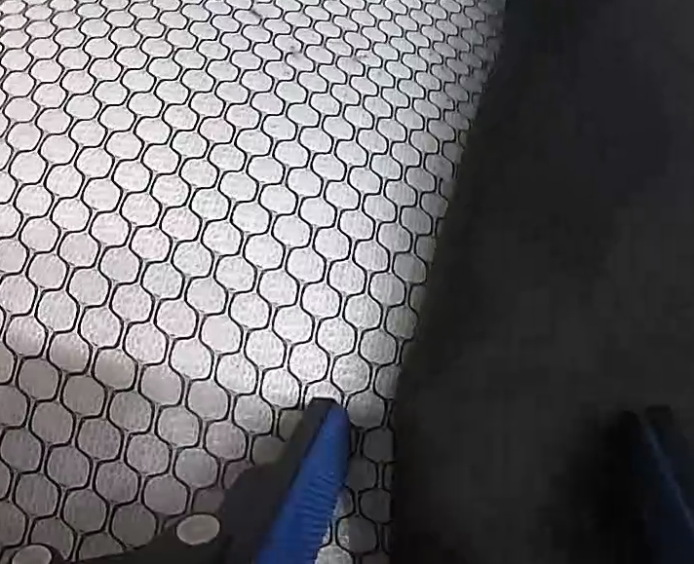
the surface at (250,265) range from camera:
132 mm.
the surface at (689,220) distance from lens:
133 mm.
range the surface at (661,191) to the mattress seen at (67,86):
156 mm.
